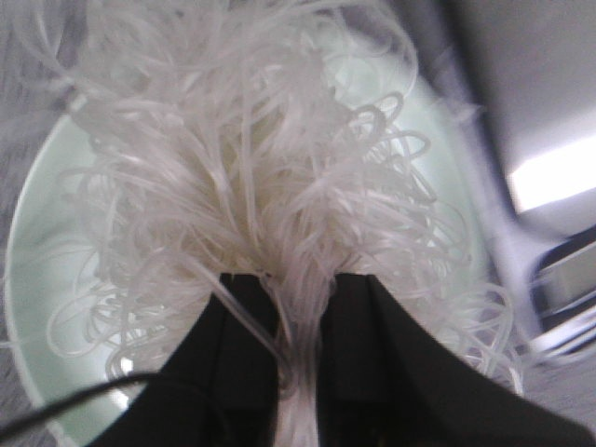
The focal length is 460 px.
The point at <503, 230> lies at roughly 7.6 in from the camera.
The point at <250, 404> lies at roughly 2.8 in from the camera.
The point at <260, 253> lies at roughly 4.8 in from the camera.
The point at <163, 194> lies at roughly 5.4 in from the camera.
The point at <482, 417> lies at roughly 2.5 in from the camera.
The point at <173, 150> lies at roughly 5.5 in from the camera.
